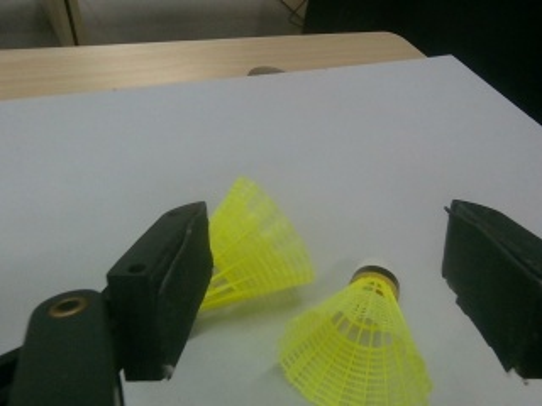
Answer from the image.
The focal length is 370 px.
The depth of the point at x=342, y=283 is 21 cm.
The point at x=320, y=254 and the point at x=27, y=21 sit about 156 cm from each other.
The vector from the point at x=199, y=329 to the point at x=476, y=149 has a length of 29 cm.
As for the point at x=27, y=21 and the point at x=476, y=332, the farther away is the point at x=27, y=21.
